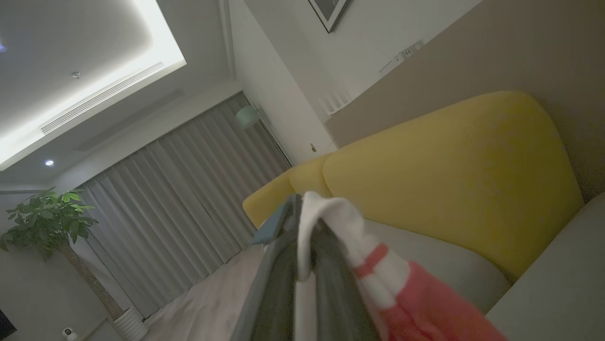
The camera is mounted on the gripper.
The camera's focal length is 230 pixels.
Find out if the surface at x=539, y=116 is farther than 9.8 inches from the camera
Yes.
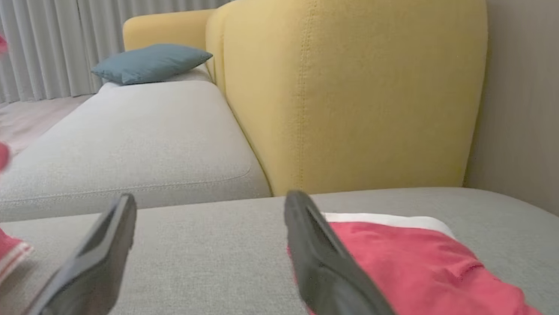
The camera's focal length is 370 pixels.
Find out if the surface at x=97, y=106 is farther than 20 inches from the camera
Yes.
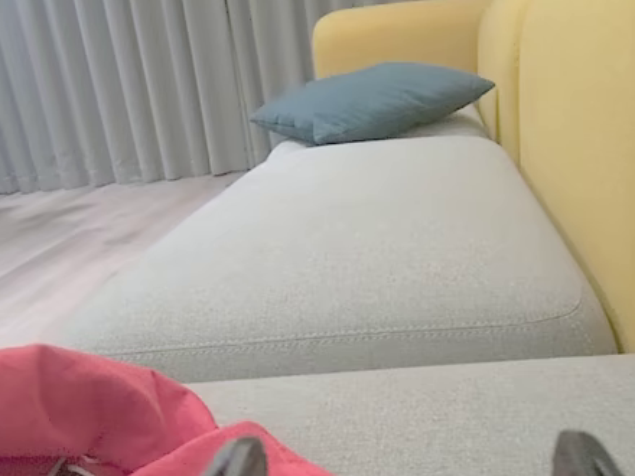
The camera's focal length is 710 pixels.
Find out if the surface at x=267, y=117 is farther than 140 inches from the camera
No.
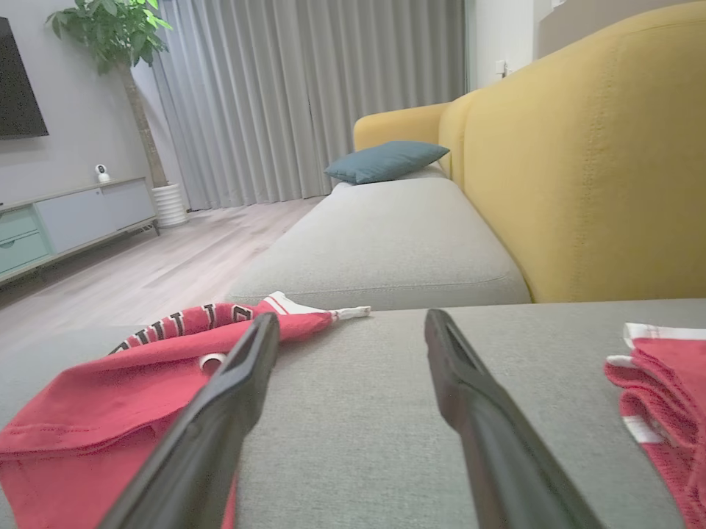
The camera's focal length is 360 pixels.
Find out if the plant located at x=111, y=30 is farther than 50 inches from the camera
Yes.
